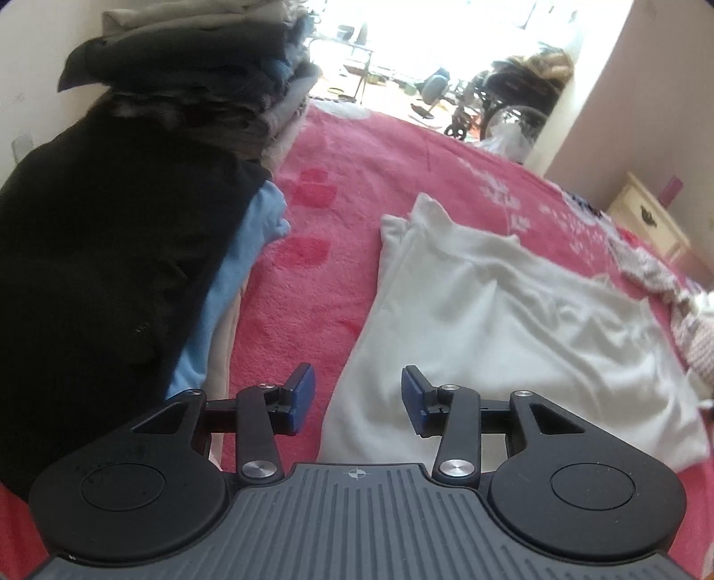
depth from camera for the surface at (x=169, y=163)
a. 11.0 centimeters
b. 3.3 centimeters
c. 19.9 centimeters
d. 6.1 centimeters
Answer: c. 19.9 centimeters
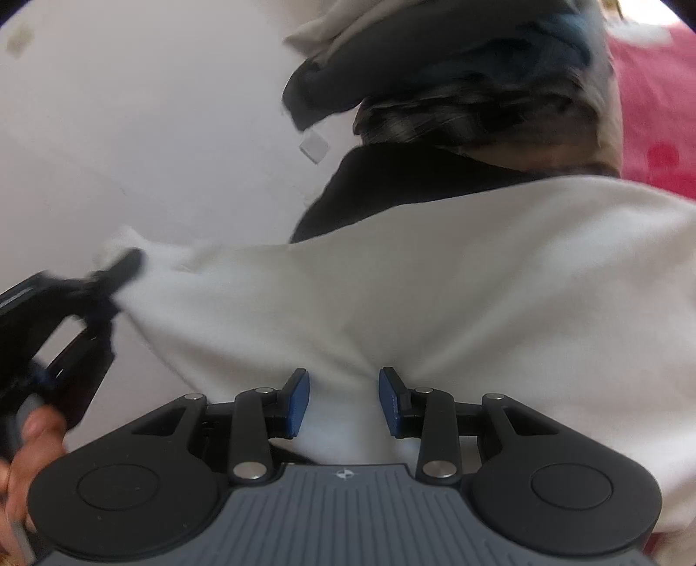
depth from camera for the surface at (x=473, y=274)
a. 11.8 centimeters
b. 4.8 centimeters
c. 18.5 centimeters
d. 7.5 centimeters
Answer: a. 11.8 centimeters
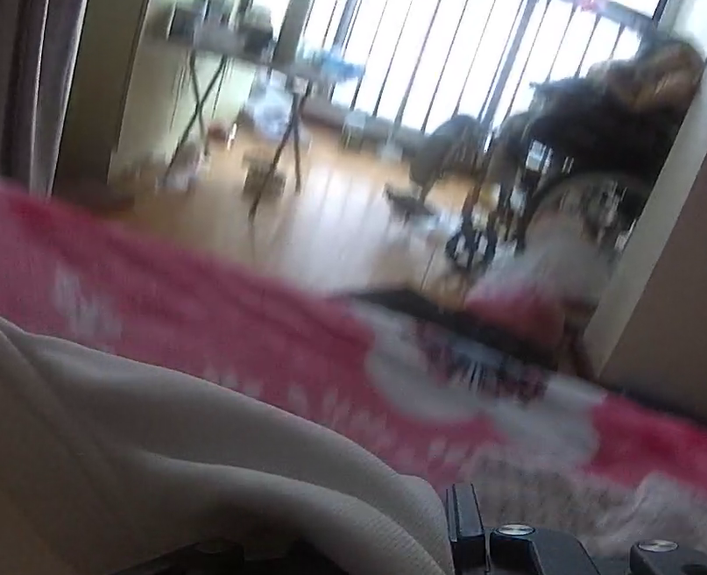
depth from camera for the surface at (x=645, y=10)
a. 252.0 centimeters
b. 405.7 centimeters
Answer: a. 252.0 centimeters
